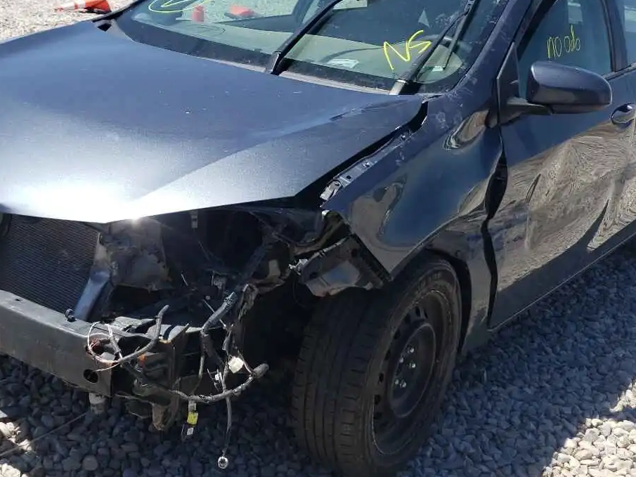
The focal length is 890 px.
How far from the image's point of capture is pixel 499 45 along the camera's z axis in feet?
10.7

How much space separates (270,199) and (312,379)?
66 cm

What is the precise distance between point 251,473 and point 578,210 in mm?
1825

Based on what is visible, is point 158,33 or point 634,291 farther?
point 634,291

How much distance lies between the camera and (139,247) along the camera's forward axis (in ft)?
8.77

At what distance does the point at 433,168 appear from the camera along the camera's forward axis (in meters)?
2.85

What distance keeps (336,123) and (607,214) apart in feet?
6.51

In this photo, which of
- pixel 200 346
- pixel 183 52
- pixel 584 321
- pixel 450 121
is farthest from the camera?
pixel 584 321

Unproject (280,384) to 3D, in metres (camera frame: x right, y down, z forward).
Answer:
(-0.15, 0.55, 3.42)

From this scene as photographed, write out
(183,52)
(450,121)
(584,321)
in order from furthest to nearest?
(584,321) > (183,52) > (450,121)

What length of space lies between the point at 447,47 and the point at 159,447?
178cm

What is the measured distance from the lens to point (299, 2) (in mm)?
3813

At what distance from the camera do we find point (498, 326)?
3.51m

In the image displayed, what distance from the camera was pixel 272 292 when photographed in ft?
9.18

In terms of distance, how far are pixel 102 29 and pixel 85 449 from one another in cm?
188

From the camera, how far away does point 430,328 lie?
3.09m

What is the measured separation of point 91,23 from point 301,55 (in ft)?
3.94

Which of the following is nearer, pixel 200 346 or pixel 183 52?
pixel 200 346

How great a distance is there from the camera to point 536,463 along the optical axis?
11.1 feet

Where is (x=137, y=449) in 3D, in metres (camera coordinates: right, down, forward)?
(-0.62, 0.72, 3.09)

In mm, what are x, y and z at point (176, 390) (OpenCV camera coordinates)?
(-393, 420, 2476)

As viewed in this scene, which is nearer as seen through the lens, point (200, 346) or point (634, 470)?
point (200, 346)

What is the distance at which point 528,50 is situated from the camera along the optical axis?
3.41 meters
